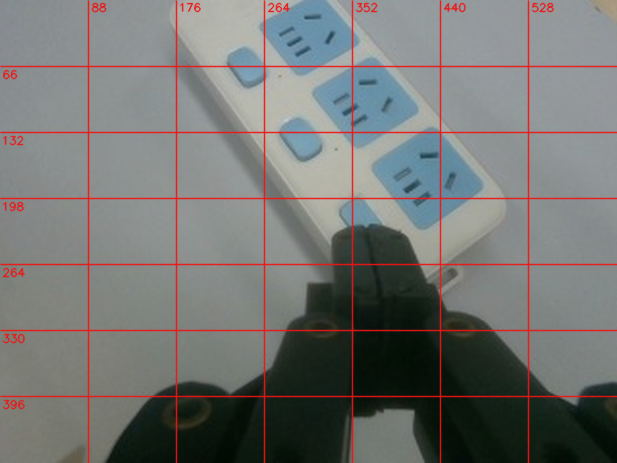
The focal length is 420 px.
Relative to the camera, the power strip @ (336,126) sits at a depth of 6.8 in.
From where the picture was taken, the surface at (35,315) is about 7.2 in away.
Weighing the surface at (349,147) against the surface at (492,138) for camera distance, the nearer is the surface at (349,147).
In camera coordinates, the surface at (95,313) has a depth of 7.2 in.
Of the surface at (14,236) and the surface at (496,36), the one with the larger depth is the surface at (496,36).
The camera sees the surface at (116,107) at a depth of 8.3 in.
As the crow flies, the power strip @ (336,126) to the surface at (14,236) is 6.0 in.
